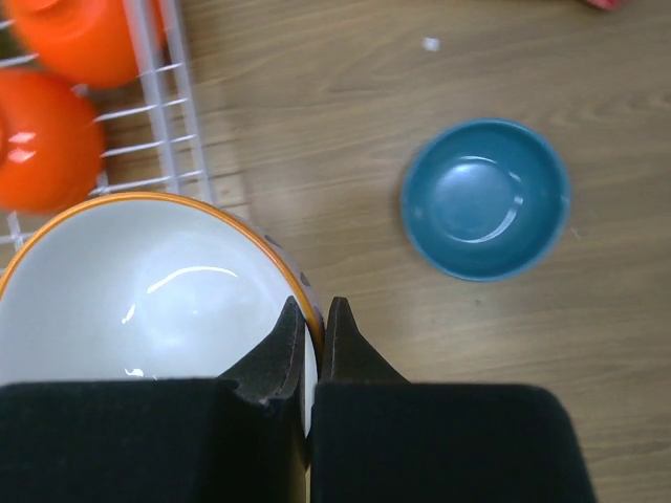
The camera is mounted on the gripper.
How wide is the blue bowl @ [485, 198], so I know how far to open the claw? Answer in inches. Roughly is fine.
5 inches
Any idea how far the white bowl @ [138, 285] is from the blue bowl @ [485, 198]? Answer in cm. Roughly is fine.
26 centimetres
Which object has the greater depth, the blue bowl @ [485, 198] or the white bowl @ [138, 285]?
the blue bowl
